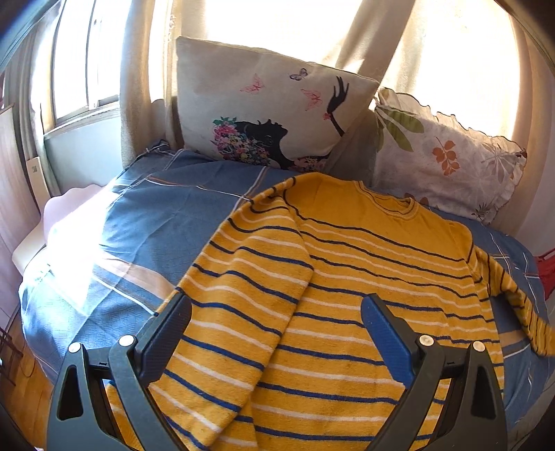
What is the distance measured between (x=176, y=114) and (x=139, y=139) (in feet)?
0.39

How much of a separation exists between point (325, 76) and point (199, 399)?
436mm

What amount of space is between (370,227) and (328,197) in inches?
3.69

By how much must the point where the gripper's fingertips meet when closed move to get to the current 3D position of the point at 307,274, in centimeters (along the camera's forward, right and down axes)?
(9.2, 3.3, 0.8)

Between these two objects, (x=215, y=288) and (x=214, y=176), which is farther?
(x=214, y=176)

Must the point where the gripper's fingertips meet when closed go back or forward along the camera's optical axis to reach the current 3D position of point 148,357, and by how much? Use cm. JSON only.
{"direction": "back", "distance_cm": 7.2}

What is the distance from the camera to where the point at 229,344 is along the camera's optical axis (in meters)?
0.15

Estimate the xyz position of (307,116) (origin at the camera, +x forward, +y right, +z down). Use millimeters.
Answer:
(327, 54, -202)

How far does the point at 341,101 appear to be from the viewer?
11.64 inches

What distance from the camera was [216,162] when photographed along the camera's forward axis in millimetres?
417

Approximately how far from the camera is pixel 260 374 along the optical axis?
0.462 feet

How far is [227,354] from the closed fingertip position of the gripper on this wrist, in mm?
75

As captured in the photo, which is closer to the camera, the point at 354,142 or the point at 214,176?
the point at 214,176

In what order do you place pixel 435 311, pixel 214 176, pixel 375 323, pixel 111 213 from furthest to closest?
pixel 214 176, pixel 111 213, pixel 435 311, pixel 375 323

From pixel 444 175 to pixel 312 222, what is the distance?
341 millimetres

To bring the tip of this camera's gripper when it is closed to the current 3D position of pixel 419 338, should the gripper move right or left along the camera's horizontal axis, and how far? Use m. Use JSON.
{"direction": "right", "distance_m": 0.057}

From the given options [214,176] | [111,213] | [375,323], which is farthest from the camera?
[214,176]

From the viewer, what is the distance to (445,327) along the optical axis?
0.590 feet

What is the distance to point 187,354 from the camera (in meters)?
0.15

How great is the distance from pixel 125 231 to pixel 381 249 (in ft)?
1.30

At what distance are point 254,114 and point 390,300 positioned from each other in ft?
1.17

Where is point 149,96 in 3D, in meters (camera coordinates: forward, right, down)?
(0.416, -0.347, -0.373)

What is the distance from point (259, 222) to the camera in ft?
0.94

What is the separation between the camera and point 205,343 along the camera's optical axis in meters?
0.16

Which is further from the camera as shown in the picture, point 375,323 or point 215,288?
point 215,288

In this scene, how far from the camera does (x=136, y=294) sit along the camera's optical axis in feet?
0.66

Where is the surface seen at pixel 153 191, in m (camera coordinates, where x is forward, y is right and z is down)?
(0.343, -0.227, -0.078)
